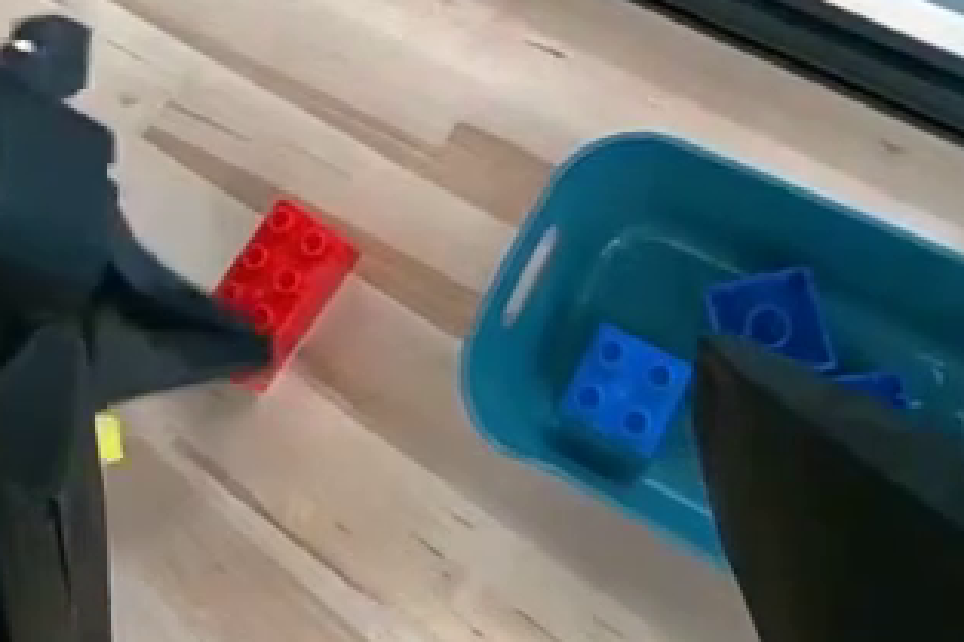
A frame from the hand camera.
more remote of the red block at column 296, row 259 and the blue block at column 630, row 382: The red block.
